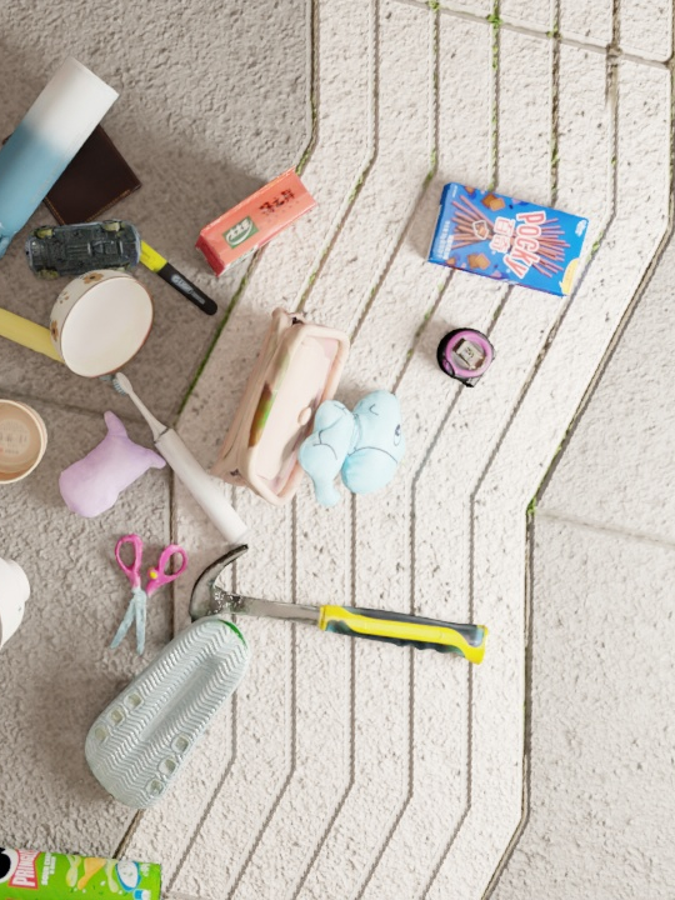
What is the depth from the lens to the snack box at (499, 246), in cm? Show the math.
Edge pixels: (437, 222), (581, 260)
Physical span across the line of sight ≈ 15.8 cm
Span in pixels = √((581 - 437)² + (260 - 222)²) = 149 px
Focal length ≈ 1150 px
Distance from the camera = focal length · physical span / span in pixels = 1150 · 15.8 / 149 = 121.9 cm
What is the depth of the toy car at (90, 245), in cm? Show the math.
Edge pixels: (25, 254), (141, 244)
Physical span across the line of sight ≈ 12.1 cm
Span in pixels = √((141 - 25)² + (254 - 244)²) = 116 px
Distance from the camera = focal length · physical span / span in pixels = 1150 · 12.1 / 116 = 120.0 cm
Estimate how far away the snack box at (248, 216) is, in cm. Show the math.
Edge pixels: (204, 257), (306, 187)
Physical span across the line of sight ≈ 12.4 cm
Span in pixels = √((306 - 204)² + (257 - 187)²) = 124 px
Distance from the camera = focal length · physical span / span in pixels = 1150 · 12.4 / 124 = 115.0 cm
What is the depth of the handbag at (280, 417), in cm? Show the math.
Edge pixels: (315, 323), (250, 489)
Physical span across the line of sight ≈ 17.3 cm
Span in pixels = √((315 - 250)² + (489 - 323)²) = 178 px
Distance from the camera = focal length · physical span / span in pixels = 1150 · 17.3 / 178 = 111.8 cm
